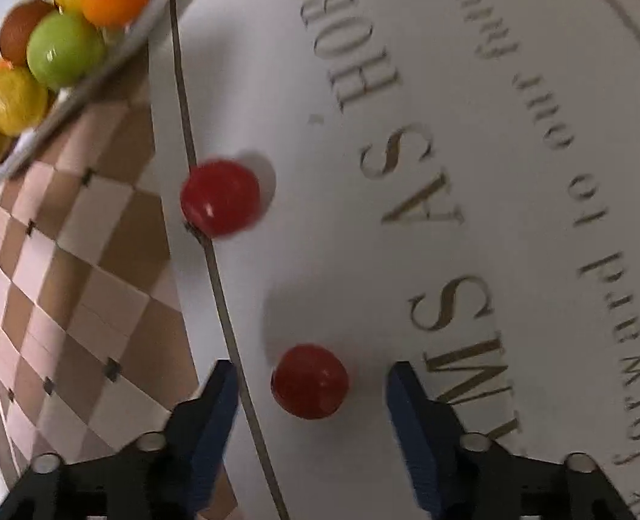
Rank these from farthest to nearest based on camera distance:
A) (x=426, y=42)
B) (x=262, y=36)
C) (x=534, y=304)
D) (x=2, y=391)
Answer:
(x=2, y=391)
(x=262, y=36)
(x=426, y=42)
(x=534, y=304)

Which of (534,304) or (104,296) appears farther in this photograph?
(104,296)

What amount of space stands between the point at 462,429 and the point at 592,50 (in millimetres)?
157

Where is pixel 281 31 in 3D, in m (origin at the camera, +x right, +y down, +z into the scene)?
(-0.018, -0.113, 0.159)

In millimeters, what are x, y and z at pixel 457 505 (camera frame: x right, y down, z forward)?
(29, 50, 61)

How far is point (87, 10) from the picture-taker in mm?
155

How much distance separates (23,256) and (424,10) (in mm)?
305

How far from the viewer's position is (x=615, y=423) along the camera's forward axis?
95 millimetres

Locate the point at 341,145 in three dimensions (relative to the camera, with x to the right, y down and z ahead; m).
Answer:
(0.008, -0.045, 0.142)

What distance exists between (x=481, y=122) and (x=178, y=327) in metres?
0.15

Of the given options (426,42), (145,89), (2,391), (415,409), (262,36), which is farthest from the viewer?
(2,391)

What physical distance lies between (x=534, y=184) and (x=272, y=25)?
14.2 cm

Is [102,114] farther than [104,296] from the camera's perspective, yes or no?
Yes

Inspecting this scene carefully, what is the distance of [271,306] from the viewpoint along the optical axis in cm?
14.5

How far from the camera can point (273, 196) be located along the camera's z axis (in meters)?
0.15

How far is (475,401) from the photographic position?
0.12 m

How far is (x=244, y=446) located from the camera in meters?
0.14

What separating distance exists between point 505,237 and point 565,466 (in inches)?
3.09

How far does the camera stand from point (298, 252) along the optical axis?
14.3 centimetres

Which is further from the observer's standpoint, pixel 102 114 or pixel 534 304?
pixel 102 114

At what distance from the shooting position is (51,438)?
0.19 meters

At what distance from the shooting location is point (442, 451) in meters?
0.07

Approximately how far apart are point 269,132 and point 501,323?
11.9 cm
